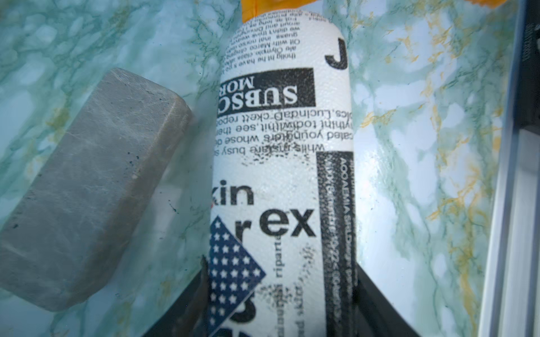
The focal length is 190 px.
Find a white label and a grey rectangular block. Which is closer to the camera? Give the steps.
White label: at (282, 269), depth ≈ 6.6 cm
Grey rectangular block: at (66, 233), depth ≈ 13.1 cm
Compare the depths: 6.6 < 13.1
Answer: white label
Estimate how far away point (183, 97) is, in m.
0.19
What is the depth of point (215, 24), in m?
0.21
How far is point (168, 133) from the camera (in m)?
0.16
